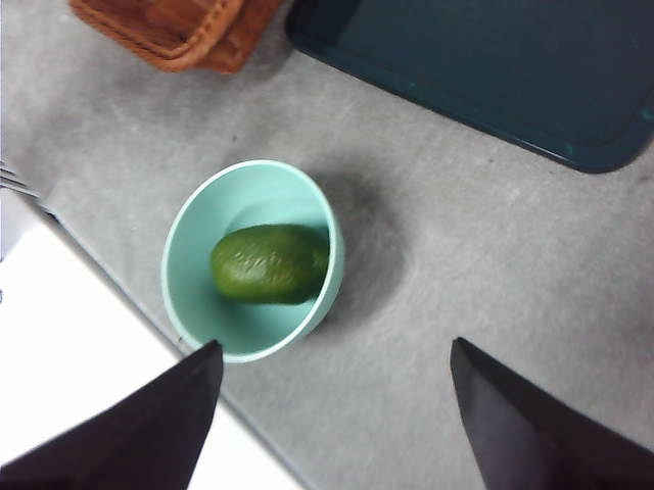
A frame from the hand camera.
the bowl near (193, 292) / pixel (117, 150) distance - 0.202 meters
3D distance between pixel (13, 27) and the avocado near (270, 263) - 0.520 meters
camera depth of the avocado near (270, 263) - 0.264 meters
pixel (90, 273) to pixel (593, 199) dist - 0.385 meters
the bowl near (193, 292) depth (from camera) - 0.293 meters
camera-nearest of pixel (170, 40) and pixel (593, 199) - Pixel (593, 199)
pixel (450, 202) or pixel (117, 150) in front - Pixel (450, 202)
